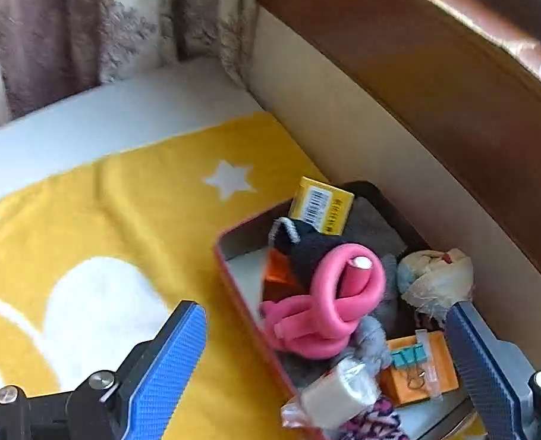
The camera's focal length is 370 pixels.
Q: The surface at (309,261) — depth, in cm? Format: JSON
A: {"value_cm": 26}
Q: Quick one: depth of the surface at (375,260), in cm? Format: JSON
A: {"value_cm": 23}
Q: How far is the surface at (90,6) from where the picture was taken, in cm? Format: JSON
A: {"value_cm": 45}
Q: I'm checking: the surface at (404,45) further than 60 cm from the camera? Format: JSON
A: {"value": false}
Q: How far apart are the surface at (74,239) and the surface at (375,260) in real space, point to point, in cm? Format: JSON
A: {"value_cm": 32}
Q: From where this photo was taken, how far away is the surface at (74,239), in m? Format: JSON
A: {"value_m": 0.37}
